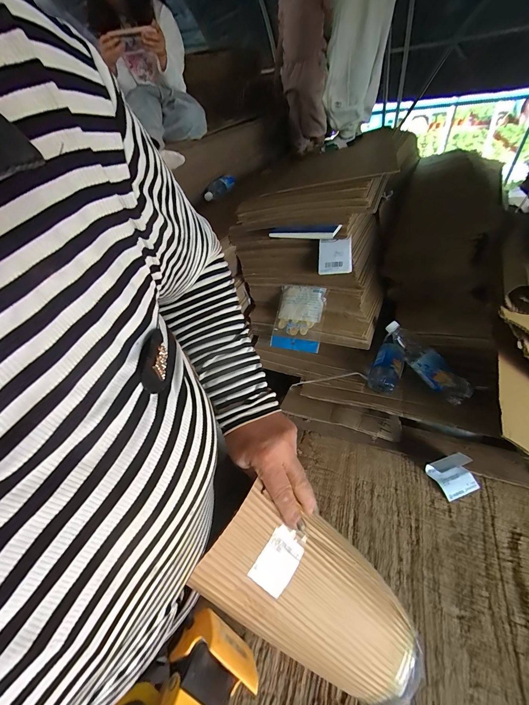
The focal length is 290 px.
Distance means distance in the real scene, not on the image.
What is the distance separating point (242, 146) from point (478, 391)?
126.6 cm

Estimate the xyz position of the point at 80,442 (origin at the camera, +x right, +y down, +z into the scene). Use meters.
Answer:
(-0.087, 0.043, 0.138)

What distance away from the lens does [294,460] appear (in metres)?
0.317

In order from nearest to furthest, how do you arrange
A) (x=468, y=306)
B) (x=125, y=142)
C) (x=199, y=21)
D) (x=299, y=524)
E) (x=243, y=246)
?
1. (x=125, y=142)
2. (x=299, y=524)
3. (x=468, y=306)
4. (x=243, y=246)
5. (x=199, y=21)

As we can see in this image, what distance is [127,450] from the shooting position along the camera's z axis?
156mm

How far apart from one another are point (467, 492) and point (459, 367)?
281mm

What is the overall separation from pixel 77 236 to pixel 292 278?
69.3 cm

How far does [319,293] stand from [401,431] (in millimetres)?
397

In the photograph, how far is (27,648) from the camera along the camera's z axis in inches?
4.76

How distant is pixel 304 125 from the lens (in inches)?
58.20

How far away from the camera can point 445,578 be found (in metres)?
0.490

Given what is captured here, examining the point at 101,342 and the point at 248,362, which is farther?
the point at 248,362

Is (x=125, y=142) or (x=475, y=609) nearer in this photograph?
(x=125, y=142)

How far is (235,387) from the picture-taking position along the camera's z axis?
0.338 m

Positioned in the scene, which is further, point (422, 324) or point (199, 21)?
point (199, 21)

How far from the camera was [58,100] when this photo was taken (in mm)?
125

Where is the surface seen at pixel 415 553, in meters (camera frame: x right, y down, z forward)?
(0.269, 0.358, 0.518)

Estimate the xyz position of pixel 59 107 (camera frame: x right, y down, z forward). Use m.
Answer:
(-0.089, -0.106, 0.126)

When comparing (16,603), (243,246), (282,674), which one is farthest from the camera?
(243,246)

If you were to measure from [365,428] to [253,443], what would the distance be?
0.482m

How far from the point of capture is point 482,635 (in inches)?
17.11

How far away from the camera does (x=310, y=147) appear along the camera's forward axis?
157.5 cm

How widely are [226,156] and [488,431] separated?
138.7 cm
